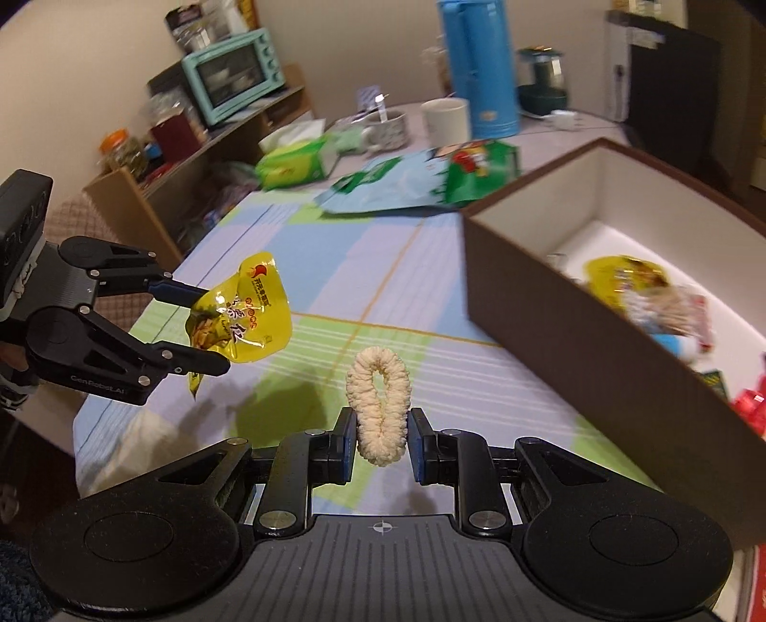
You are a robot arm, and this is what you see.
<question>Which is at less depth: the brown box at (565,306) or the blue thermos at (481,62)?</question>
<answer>The nearer to the camera, of the brown box at (565,306) and the blue thermos at (481,62), is the brown box.</answer>
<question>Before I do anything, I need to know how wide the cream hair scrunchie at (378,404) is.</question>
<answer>The span of the cream hair scrunchie at (378,404) from edge to edge is 25 mm.</answer>
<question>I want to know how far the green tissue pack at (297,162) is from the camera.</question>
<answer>From the lens, the green tissue pack at (297,162) is about 582 mm away.</answer>
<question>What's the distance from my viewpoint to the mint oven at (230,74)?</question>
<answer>The camera is separated from the mint oven at (230,74) by 1009 mm.</answer>
